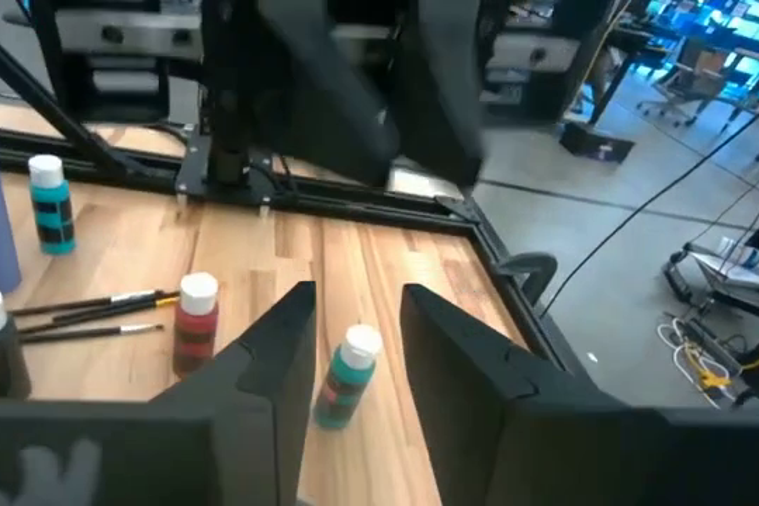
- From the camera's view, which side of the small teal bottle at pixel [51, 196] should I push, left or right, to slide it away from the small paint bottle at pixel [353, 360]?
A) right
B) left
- A
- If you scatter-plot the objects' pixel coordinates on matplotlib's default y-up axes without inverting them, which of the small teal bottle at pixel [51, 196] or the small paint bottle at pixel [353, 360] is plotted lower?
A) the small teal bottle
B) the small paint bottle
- A
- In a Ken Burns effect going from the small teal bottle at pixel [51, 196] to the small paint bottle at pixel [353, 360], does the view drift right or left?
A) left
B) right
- B
